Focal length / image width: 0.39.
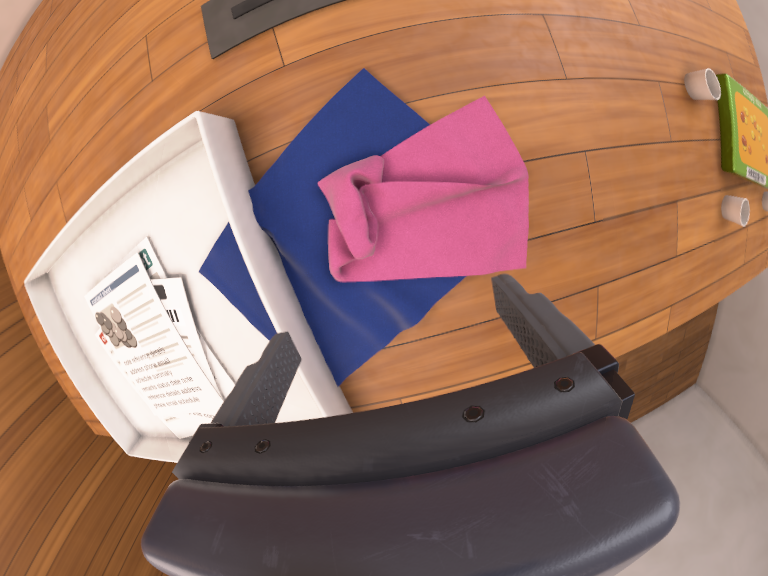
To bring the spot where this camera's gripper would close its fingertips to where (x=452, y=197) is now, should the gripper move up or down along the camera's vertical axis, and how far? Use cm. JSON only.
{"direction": "up", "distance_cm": 13.2}

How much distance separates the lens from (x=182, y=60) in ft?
0.96

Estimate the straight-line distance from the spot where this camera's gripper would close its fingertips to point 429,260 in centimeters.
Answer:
25.8

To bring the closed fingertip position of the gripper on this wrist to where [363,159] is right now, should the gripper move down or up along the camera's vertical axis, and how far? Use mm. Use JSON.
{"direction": "up", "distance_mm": 175}

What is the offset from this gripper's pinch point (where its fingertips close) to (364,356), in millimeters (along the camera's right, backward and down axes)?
(-34, -307, 90)

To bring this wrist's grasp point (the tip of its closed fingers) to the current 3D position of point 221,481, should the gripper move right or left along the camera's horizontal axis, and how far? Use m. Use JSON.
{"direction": "left", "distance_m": 0.043}

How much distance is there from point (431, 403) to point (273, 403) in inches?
3.51

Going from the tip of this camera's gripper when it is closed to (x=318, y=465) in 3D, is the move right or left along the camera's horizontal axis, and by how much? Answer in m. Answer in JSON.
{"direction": "left", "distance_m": 0.017}

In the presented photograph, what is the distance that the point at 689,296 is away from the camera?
16.21 inches

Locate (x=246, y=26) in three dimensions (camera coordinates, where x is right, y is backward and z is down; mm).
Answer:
(-193, -275, -367)

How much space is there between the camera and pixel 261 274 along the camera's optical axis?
33.9 cm

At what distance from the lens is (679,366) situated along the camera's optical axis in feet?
4.56

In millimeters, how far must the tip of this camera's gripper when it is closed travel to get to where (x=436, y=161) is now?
272

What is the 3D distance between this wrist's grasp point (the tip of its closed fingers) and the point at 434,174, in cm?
26.5

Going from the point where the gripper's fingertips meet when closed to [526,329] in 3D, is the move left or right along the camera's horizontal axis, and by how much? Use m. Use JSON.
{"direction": "right", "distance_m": 0.050}

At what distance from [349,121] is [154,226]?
14.04 inches

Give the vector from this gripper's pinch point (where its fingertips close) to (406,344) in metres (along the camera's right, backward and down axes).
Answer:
(0.032, -0.302, 0.070)

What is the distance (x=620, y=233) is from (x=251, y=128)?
58.2 cm

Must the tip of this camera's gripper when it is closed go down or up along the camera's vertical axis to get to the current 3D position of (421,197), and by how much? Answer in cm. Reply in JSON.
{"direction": "up", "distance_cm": 12.8}

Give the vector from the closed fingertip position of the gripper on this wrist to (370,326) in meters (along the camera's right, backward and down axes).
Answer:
(-0.023, -0.283, 0.039)
